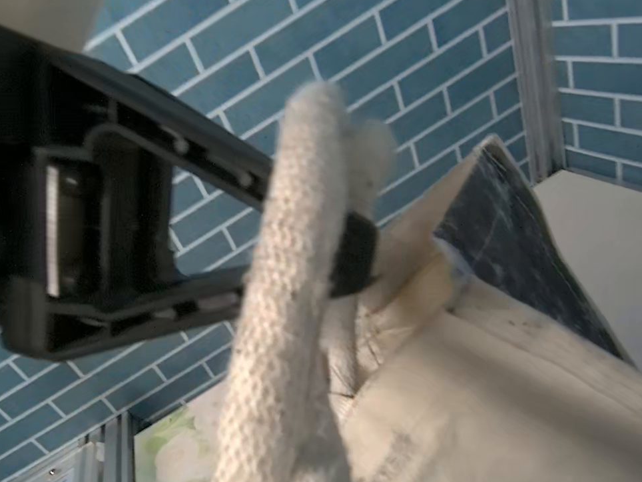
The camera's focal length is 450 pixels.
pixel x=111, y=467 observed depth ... 21.6 inches
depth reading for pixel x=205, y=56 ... 21.0 inches
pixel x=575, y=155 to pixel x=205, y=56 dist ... 21.4 inches
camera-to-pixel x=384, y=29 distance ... 24.2 inches
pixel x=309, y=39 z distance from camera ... 22.8 inches
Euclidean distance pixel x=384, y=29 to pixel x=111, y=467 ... 25.4 inches
